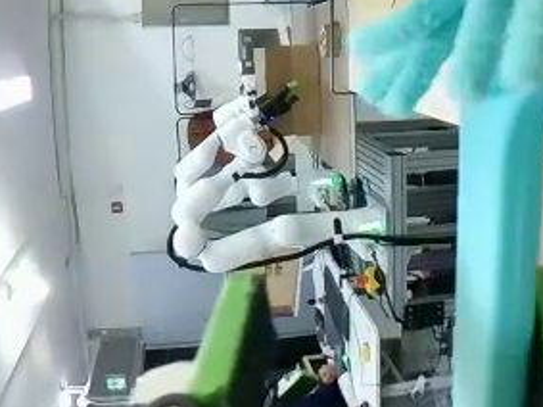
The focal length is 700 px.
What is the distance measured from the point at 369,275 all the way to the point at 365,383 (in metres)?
0.446

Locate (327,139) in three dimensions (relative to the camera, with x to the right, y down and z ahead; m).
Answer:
(0.201, -0.233, 2.515)

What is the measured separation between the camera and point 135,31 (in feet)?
20.873

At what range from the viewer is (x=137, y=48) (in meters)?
6.393

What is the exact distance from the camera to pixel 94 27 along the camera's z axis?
6357 mm

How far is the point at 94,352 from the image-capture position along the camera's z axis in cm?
722.2

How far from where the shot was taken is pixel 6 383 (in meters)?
4.129

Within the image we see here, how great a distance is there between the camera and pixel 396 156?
2.369 m

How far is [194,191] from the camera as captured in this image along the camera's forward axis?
2.448m

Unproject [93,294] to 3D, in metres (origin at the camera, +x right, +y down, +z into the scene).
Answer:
(-1.839, 0.951, 6.971)

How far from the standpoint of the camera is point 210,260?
95.72 inches

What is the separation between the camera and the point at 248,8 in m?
6.303

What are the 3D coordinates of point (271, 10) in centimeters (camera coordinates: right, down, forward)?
(-2.4, -178.4, 630.2)

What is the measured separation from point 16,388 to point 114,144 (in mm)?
2854
